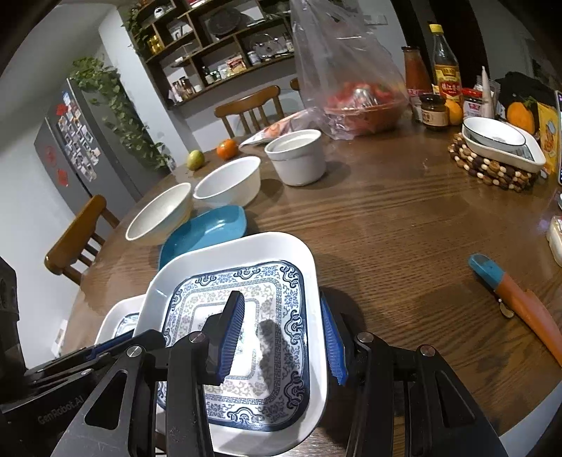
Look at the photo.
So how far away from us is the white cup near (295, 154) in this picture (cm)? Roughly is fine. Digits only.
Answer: 26
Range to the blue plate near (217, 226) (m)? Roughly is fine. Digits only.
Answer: 0.30
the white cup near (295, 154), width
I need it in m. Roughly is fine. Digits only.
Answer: 0.07
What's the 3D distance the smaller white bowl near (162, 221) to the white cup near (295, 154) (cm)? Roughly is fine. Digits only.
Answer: 20
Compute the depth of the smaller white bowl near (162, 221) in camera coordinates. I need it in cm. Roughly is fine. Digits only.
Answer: 26
